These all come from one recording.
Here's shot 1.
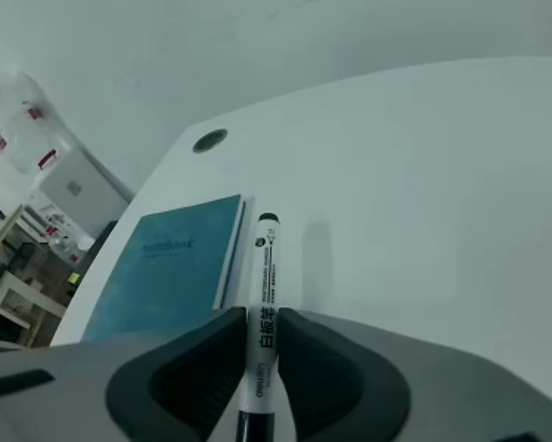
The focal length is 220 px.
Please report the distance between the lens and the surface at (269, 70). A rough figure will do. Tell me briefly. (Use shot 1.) It's about 511 mm away.
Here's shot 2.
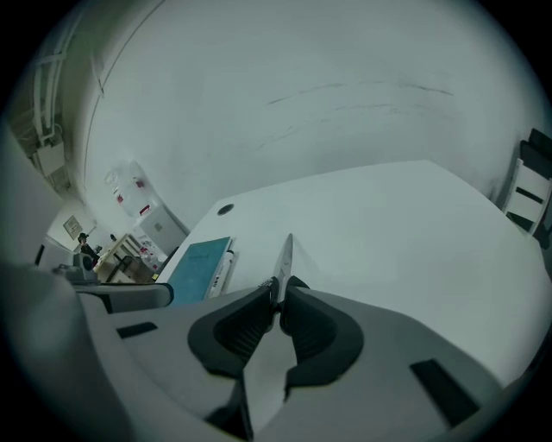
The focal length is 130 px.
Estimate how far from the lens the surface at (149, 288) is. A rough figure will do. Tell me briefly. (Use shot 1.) Estimated at 175 mm.
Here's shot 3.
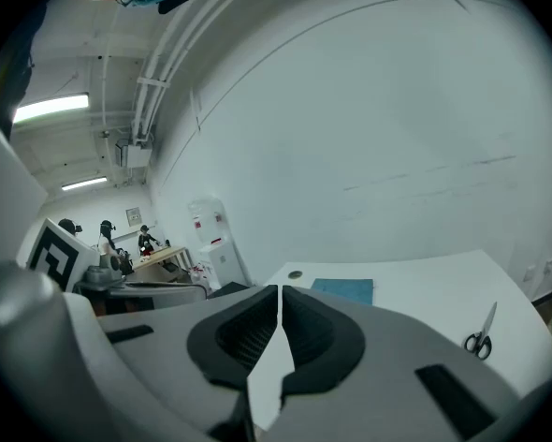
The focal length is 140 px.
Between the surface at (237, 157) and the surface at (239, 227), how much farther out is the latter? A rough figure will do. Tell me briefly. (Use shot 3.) Around 226 mm deeper.
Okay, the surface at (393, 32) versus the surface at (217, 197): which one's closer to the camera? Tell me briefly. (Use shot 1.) The surface at (217, 197) is closer to the camera.
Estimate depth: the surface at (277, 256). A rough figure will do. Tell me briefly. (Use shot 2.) I'd say 221 mm.
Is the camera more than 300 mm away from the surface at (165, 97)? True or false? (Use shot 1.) True
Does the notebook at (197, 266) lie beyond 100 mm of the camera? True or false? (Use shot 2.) True
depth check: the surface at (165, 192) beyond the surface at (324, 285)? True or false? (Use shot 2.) True
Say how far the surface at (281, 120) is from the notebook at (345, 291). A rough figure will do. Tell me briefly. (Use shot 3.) approx 959 mm
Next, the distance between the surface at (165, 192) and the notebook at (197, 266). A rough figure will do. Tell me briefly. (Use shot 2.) Around 1017 mm, point to point.
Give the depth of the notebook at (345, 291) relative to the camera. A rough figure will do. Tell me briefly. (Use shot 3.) The depth is 419 mm.
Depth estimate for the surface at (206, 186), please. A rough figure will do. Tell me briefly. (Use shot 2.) It's roughly 764 mm from the lens.
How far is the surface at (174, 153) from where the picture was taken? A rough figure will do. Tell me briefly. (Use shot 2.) Approximately 645 mm.
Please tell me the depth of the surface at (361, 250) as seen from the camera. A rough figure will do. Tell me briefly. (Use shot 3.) Depth: 707 mm.
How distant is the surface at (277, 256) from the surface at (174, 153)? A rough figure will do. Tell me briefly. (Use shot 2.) Approximately 921 mm.
